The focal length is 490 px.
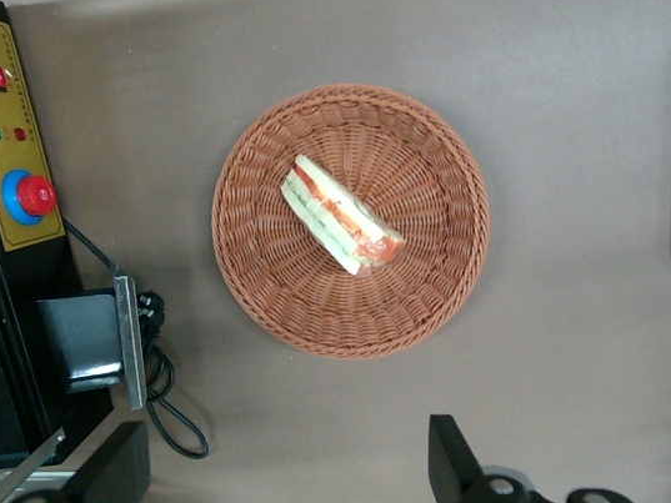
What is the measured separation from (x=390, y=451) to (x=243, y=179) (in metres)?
0.388

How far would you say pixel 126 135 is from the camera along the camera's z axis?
1.831ft

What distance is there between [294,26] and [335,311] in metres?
0.320

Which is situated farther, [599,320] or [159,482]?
[159,482]

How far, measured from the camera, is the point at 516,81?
518 mm

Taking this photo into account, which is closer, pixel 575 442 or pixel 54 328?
pixel 54 328

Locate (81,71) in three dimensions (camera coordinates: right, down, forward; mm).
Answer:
(-281, -200, 547)

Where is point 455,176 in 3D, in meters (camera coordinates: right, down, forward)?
(0.128, -0.080, 0.510)

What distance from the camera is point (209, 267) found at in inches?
23.01

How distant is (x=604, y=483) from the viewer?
0.612 meters

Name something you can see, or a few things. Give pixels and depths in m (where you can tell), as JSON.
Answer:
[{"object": "sandwich", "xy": [339, 217], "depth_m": 0.468}, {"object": "black cable", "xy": [164, 407]}, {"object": "basket", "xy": [427, 170], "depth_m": 0.539}]

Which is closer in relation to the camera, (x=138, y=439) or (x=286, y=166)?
(x=138, y=439)

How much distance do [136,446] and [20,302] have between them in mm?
437

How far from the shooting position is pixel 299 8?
0.518 metres

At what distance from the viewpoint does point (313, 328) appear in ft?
1.822

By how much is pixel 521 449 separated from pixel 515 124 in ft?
1.333

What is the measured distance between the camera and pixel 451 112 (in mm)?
529

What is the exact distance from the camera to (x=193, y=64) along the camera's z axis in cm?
53.7
